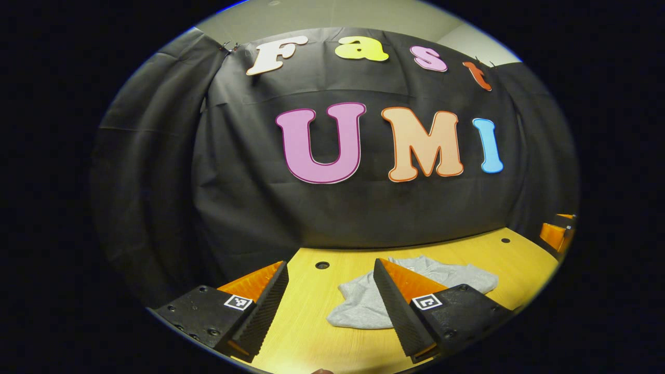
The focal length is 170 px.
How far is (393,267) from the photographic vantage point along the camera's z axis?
108 mm

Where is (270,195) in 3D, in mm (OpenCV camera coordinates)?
(-218, 22, 556)

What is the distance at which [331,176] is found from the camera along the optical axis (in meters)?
0.518

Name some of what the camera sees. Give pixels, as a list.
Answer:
- wooden table [306, 332]
- small square black-and-white marker [238, 302]

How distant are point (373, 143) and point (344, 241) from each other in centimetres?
40.7

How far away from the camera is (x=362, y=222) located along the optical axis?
1.842 ft

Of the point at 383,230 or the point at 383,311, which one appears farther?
the point at 383,230

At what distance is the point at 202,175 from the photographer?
1.677 ft

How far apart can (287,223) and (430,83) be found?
2.897 feet

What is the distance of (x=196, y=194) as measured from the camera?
51.4cm

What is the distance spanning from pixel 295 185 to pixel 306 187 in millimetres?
36

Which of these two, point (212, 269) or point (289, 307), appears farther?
point (212, 269)

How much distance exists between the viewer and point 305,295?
0.405 metres

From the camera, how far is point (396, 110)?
477 mm

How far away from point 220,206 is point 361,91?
2.346ft

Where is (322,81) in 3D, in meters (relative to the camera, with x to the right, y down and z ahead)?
(-0.034, -0.435, 0.470)

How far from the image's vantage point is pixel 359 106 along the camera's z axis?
17.33 inches
